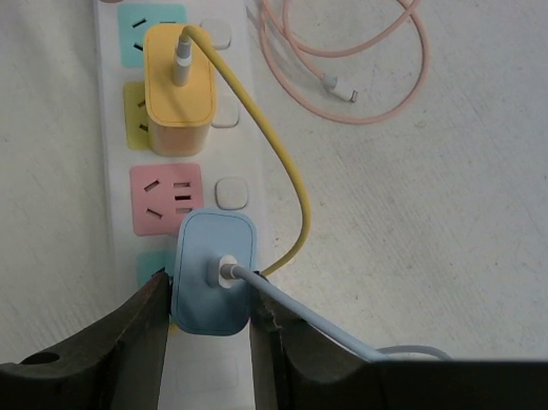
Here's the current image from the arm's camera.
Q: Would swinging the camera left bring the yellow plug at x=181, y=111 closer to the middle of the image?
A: yes
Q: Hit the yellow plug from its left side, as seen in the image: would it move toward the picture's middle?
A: yes
